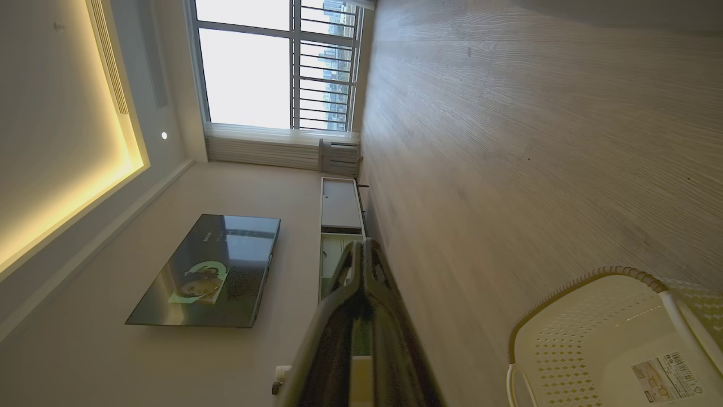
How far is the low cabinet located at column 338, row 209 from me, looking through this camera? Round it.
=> 2.4 m.
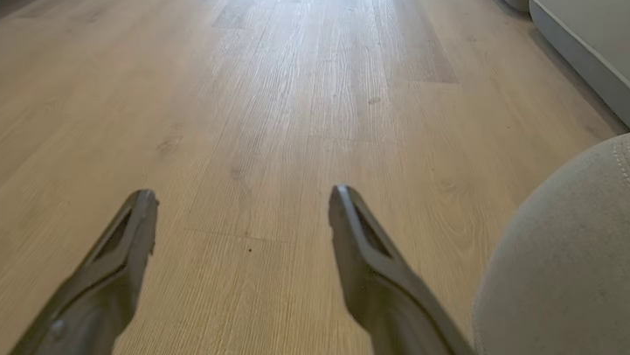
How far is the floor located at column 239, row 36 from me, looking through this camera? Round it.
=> 1.4 m.
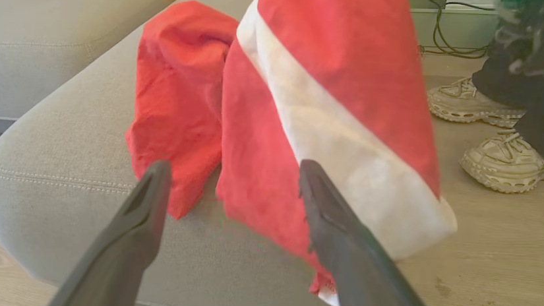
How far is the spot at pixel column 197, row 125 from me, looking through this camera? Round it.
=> 0.3 m.
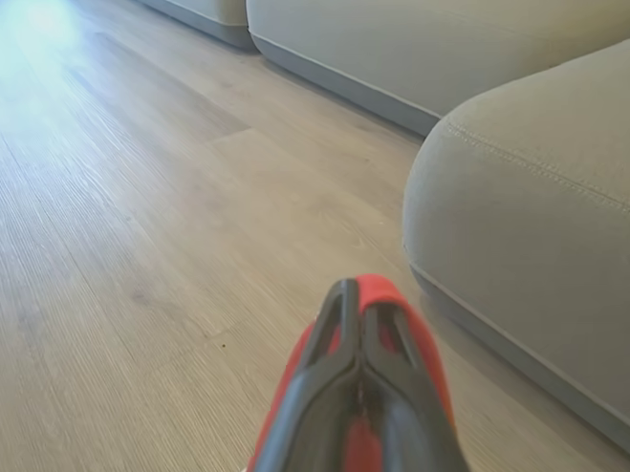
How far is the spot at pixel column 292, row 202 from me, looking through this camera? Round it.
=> 1.1 m.
